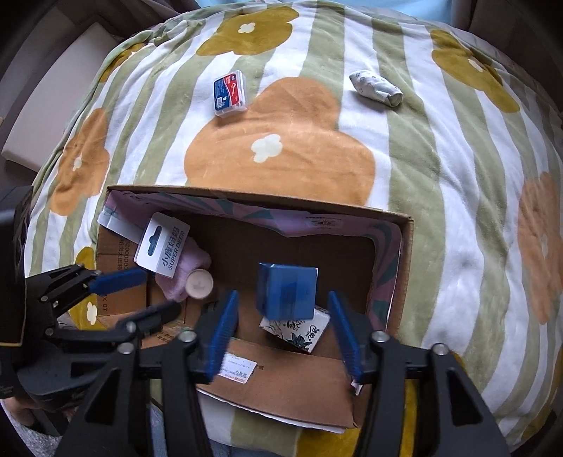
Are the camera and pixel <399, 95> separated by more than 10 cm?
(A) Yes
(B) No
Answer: (A) Yes
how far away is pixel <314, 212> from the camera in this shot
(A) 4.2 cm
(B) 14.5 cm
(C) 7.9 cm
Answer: (B) 14.5 cm
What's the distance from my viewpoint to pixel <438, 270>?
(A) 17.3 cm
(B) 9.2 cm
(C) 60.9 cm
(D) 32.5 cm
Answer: (A) 17.3 cm
